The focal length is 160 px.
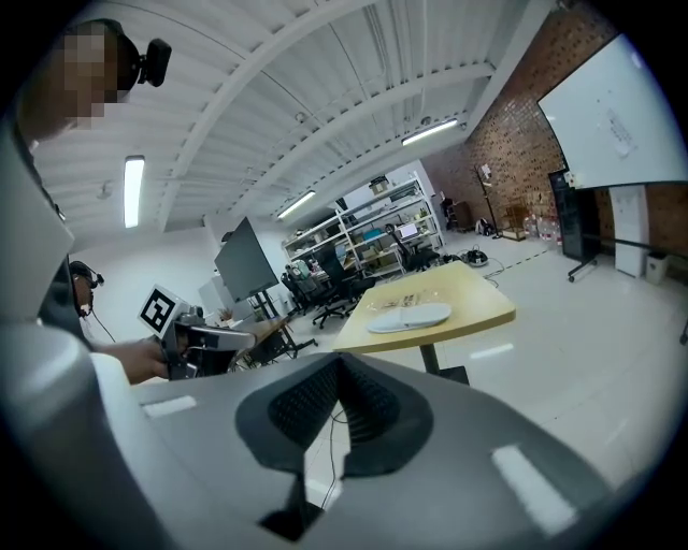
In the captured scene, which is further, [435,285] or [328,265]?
[328,265]

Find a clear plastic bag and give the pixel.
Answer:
[409,298]

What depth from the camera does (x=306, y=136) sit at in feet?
6.734

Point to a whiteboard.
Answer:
[613,118]

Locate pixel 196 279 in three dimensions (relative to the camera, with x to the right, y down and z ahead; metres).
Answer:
(-2.517, 0.147, 2.224)

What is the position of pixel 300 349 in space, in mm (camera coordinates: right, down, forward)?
(-569, 1059, 2024)

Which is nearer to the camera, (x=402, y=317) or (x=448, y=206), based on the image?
(x=402, y=317)

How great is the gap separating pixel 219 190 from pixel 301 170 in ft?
5.258

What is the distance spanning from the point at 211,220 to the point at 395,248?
3743mm

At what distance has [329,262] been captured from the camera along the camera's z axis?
8.075 ft

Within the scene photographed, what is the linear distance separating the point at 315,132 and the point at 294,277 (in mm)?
2297

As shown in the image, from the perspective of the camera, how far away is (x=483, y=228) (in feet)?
11.214

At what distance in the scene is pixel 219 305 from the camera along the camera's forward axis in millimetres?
2081

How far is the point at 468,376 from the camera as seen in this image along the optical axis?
774mm

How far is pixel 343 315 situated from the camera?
2.595 m

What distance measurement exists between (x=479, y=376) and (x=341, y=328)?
1.796 m

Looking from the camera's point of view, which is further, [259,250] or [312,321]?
[312,321]

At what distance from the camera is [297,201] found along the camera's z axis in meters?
3.399

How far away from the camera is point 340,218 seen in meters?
3.547
